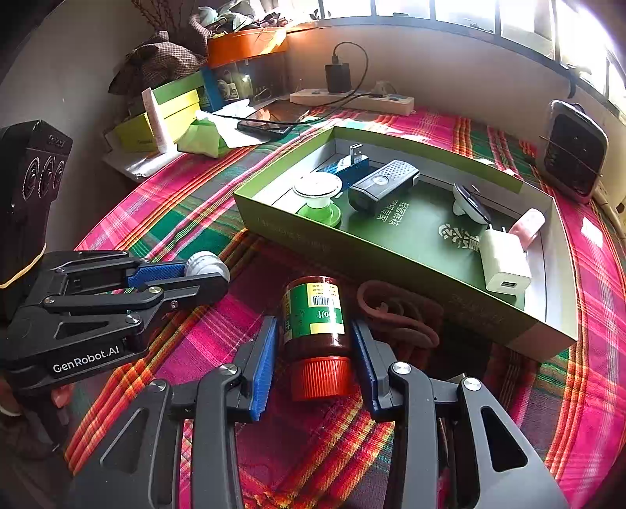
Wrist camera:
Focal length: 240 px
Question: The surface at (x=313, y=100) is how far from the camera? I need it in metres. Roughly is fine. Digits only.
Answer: 0.41

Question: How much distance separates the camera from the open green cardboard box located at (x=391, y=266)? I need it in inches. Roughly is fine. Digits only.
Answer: 5

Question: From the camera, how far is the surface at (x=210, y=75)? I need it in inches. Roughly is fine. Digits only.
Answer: 17

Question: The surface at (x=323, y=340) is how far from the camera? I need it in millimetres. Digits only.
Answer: 95

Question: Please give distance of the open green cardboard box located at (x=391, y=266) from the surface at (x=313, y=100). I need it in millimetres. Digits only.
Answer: 444

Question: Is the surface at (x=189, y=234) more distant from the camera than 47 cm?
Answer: Nope

